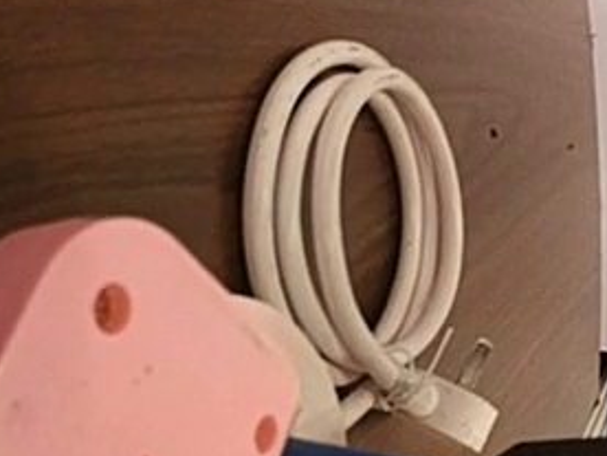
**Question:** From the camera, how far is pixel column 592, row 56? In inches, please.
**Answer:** 22.5 inches.

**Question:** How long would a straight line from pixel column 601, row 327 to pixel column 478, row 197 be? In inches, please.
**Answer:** 14.7 inches.

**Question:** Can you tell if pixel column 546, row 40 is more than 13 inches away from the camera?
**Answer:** Yes.

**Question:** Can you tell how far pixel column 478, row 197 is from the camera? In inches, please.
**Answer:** 12.6 inches.

